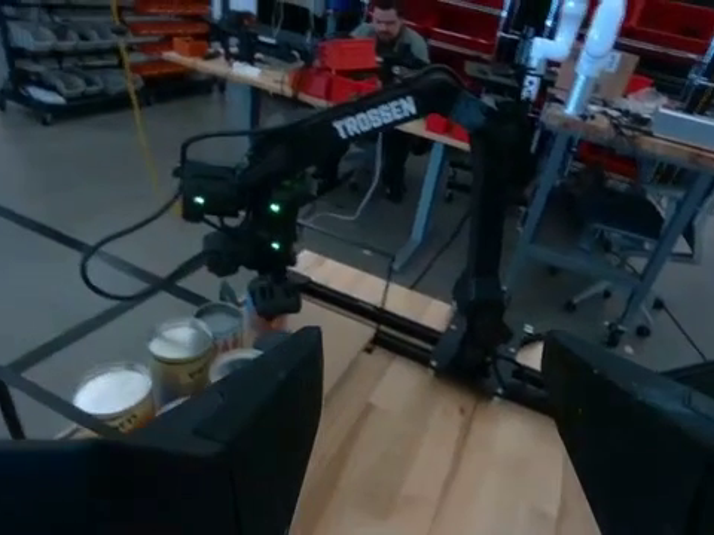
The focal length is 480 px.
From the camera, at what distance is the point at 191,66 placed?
2.679m

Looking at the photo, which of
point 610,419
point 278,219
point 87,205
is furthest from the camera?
point 87,205

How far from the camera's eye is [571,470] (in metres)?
0.629

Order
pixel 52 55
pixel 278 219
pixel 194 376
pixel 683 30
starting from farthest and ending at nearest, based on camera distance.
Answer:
1. pixel 52 55
2. pixel 683 30
3. pixel 278 219
4. pixel 194 376

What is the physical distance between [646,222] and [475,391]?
2149mm

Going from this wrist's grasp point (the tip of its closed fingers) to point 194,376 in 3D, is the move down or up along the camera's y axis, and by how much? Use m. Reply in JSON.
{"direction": "down", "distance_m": 0.096}

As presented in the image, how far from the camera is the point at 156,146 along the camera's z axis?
3.590 metres

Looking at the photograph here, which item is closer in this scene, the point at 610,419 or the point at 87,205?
the point at 610,419

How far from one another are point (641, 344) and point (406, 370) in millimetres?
2114

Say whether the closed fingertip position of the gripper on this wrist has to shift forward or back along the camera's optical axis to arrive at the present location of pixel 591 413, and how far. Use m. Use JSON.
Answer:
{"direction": "back", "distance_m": 0.025}

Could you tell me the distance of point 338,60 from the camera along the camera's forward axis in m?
2.333

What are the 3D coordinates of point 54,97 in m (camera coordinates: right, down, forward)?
(-2.177, -1.231, 3.666)

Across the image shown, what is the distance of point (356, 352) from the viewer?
2.322ft

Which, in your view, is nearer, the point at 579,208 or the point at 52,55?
the point at 579,208

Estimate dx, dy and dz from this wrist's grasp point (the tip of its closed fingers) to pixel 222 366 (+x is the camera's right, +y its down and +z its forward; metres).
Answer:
(-0.158, 0.083, 0.405)

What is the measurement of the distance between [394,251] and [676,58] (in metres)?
2.722

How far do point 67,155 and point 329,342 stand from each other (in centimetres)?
320.6

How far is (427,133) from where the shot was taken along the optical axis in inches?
88.70

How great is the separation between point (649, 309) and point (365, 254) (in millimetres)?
1664

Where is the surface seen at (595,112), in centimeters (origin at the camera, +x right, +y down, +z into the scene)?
(104.3, -68.0, 202.0)

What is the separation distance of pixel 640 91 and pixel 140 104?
12.584 ft

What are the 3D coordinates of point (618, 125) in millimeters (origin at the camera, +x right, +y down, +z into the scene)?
(1087, -593, 1916)

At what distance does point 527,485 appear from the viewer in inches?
23.71

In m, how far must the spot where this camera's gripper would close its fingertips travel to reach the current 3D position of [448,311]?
0.805

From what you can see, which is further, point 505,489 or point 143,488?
point 505,489

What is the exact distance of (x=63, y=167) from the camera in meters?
3.088

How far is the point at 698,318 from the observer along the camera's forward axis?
2.635 meters
